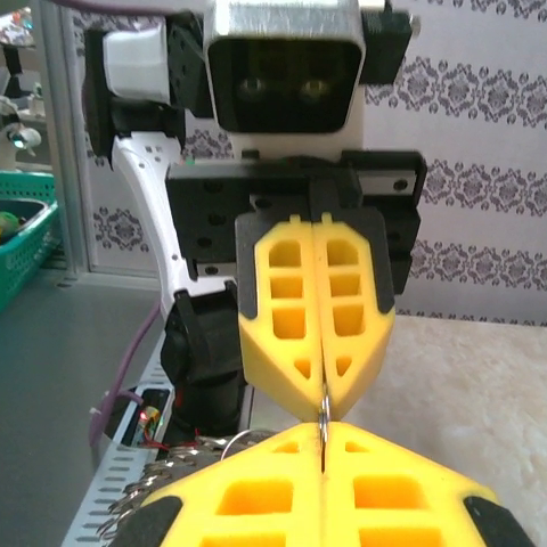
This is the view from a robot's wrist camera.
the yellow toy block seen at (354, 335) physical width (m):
0.024
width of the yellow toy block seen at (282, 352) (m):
0.024
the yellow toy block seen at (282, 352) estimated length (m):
0.059
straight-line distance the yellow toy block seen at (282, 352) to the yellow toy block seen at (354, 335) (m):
0.027
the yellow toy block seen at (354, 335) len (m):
0.055
